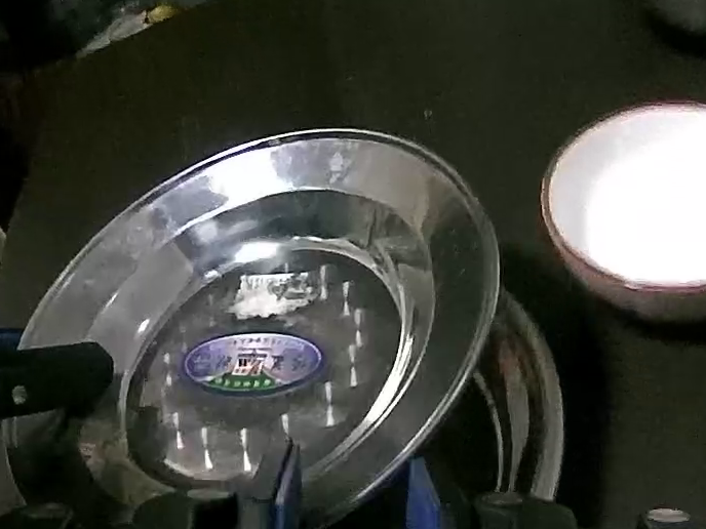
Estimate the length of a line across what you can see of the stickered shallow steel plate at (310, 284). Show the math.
Physical span ≈ 12.8 cm
Edges: (110, 500), (429, 152)
Apparent span = √((429 − 110)² + (500 − 152)²) = 472 px
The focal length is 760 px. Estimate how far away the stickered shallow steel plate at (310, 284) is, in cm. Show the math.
Distance from the camera = focal length × physical span ÷ apparent span = 760 × 12.8 ÷ 472 = 20.6 cm
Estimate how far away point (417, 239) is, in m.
0.202
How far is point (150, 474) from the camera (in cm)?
18.7
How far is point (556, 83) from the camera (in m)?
0.347
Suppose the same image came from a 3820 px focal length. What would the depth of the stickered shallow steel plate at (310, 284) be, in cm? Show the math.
Distance from the camera = focal length × physical span ÷ apparent span = 3820 × 12.8 ÷ 472 = 103.6 cm
